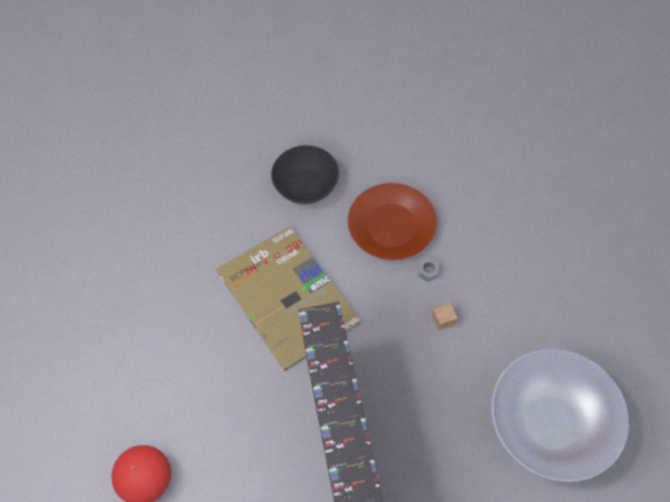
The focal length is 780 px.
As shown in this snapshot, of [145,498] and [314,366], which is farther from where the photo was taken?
[145,498]

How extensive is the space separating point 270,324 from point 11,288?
448 mm

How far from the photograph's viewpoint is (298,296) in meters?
1.275

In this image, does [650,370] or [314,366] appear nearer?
[314,366]

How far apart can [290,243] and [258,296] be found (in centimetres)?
11.1

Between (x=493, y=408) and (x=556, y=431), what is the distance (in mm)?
116

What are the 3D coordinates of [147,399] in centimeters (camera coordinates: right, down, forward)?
(-29.2, 23.2, 121.3)

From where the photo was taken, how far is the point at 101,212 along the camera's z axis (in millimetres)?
1373

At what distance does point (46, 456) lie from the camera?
1175 millimetres

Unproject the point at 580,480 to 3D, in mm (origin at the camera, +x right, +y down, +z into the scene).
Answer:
(359, 336, 1141)

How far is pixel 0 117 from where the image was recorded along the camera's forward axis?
1476 mm

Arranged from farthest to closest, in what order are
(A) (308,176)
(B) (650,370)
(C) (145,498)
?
(A) (308,176), (B) (650,370), (C) (145,498)

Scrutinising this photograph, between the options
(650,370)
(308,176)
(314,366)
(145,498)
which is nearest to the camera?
(314,366)

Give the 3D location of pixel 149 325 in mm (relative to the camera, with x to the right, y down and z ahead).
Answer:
(-303, 121, 1271)

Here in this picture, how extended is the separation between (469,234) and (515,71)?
373mm

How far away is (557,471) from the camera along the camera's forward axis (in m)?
1.123

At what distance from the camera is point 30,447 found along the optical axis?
3.879 ft

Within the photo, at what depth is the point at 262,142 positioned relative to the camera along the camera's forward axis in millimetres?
1434

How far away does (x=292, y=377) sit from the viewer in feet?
4.016

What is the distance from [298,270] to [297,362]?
15.7 cm

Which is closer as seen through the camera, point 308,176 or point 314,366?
point 314,366

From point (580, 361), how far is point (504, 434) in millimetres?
162

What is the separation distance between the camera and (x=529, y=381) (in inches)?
47.11
